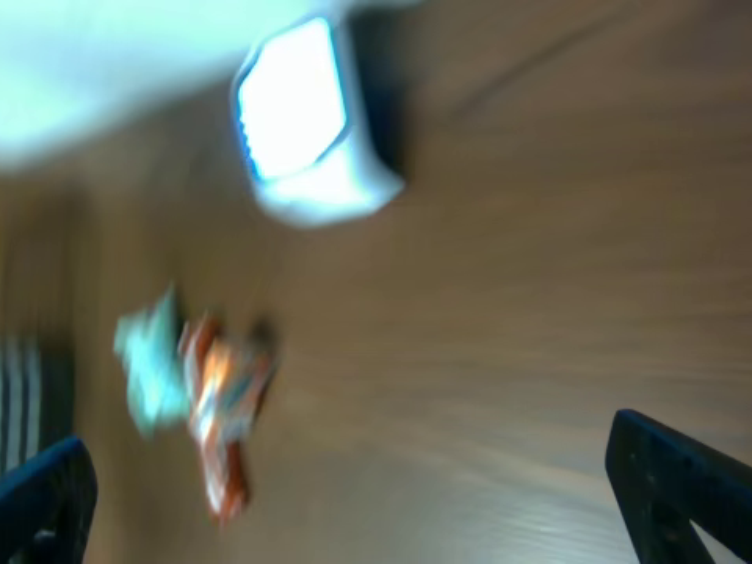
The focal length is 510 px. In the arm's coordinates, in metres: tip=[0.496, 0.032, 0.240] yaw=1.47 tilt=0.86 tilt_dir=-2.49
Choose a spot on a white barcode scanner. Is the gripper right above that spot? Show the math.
White barcode scanner: at (325, 182)
Where the gripper would land: (609, 397)
Offset right in the picture: about -0.150 m
Offset up in the picture: about 0.140 m
Picture right, in the arm's axes = (cos(yaw), sin(yaw)) = (cos(1.47), sin(1.47)) = (0.101, 0.995)
Picture up, in the arm's axes = (-sin(yaw), cos(yaw)) = (-0.995, 0.101)
Move = offset right * picture right + offset up * picture up = -0.150 * (0.101, 0.995) + 0.140 * (-0.995, 0.101) = (-0.154, -0.135) m
Goal = tip + move = (0.496, 0.032) + (-0.154, -0.135) = (0.342, -0.103) m
Length of the move = sqrt((-0.154)^2 + (-0.135)^2) = 0.205 m
Lined up (within 0.02 m)? 0.205 >= 0.02, so no
